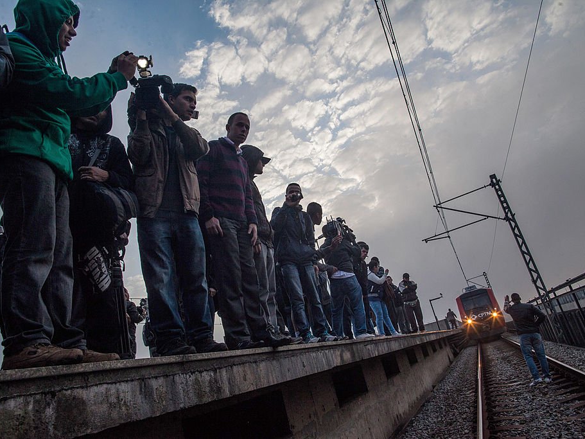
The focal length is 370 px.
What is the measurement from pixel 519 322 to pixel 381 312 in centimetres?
343

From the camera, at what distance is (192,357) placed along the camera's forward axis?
5.35 ft

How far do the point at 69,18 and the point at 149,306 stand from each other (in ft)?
5.80

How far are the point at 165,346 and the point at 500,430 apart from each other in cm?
501

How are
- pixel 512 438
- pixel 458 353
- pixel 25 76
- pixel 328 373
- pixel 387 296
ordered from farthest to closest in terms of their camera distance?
pixel 458 353 > pixel 387 296 > pixel 512 438 > pixel 328 373 > pixel 25 76

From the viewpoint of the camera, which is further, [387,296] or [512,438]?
[387,296]

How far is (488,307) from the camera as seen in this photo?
82.3ft

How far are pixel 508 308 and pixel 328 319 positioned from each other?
219 inches

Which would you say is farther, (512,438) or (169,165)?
(512,438)

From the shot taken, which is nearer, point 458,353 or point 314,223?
point 314,223

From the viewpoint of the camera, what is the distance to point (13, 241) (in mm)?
1552

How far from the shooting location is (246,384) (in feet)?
6.51

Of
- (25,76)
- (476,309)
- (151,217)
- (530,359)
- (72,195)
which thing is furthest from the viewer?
(476,309)

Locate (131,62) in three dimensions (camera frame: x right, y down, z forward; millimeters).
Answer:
(-945, -917, 2185)

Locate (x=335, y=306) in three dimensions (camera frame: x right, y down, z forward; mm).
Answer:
(749, 1514, 6512)

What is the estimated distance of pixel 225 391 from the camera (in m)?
1.78

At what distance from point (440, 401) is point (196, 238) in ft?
23.1

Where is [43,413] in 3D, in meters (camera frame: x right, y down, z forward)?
(-0.66, 0.52, 0.99)

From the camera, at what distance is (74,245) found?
217 cm

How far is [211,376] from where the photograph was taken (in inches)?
67.7

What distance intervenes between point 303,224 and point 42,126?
3917mm

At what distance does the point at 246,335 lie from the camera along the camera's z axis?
2.91 m

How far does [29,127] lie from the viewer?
168 cm
